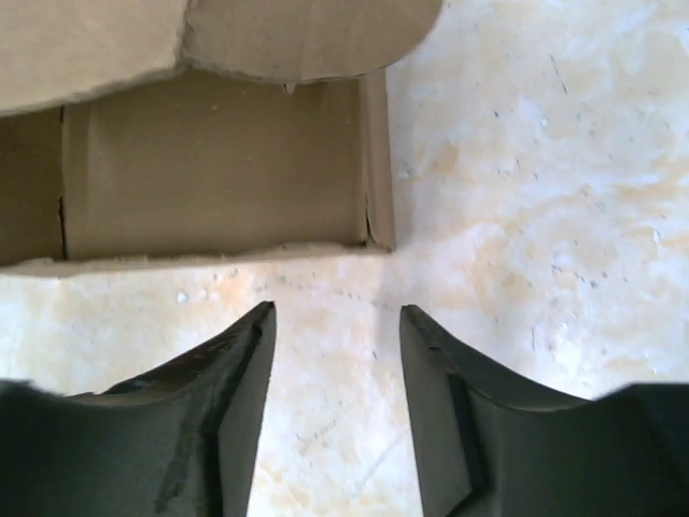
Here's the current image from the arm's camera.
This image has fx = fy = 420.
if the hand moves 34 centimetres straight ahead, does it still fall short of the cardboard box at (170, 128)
no
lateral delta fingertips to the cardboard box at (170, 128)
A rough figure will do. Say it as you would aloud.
left: eleven centimetres
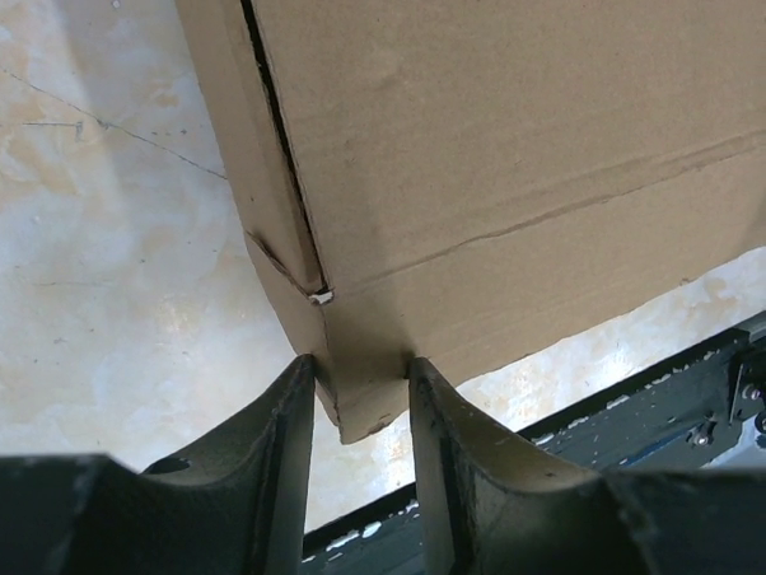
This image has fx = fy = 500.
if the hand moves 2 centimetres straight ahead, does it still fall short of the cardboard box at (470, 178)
yes
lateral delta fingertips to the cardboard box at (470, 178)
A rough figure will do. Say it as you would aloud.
right: three centimetres
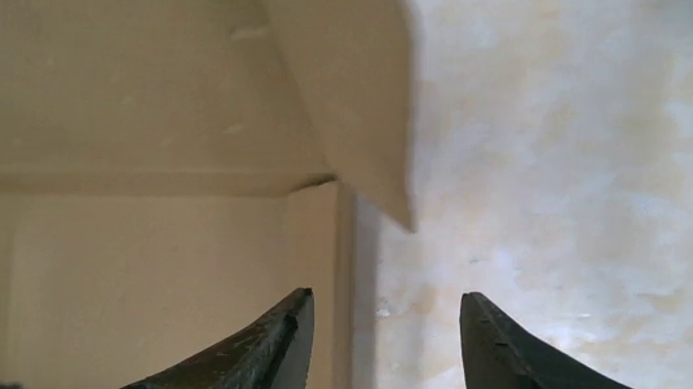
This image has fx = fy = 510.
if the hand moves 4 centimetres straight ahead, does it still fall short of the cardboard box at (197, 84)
yes
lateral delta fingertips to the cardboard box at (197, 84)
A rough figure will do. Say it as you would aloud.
left: seven centimetres
